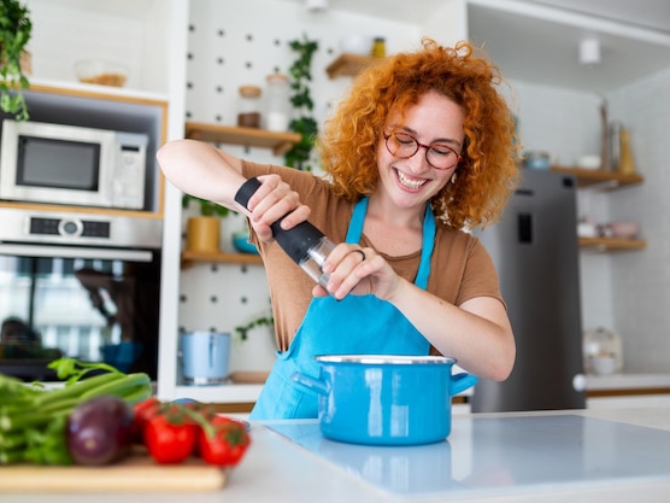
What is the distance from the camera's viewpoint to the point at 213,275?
123 inches

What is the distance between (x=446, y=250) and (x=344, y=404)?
0.73 m

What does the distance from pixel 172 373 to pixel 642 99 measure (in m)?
3.13

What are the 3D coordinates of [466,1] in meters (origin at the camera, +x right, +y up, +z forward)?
(0.60, 1.14, 3.23)

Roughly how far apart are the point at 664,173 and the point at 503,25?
1302 millimetres

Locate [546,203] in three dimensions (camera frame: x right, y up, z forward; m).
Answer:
(1.01, 0.23, 3.38)

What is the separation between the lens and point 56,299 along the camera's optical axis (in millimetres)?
2530

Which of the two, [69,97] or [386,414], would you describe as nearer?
[386,414]

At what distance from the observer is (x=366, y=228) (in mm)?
1660

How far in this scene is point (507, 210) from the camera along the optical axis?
327cm

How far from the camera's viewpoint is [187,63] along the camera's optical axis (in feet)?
10.5

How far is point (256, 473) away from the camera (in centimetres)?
82

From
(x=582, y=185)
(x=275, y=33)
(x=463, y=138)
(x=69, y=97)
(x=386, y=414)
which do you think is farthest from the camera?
(x=582, y=185)

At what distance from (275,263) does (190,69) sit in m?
1.90

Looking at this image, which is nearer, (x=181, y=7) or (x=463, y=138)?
(x=463, y=138)

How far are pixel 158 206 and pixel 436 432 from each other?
1.94 metres

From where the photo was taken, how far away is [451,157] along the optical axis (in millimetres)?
1533

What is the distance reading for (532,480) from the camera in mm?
814

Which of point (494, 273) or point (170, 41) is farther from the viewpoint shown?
point (170, 41)

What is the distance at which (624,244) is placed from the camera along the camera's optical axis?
3887mm

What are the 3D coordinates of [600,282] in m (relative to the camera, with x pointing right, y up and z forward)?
(1.61, -0.19, 4.26)

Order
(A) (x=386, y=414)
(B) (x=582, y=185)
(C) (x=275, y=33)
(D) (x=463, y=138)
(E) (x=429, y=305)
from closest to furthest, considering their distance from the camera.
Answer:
(A) (x=386, y=414), (E) (x=429, y=305), (D) (x=463, y=138), (C) (x=275, y=33), (B) (x=582, y=185)

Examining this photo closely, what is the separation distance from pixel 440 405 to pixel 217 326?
7.23 feet
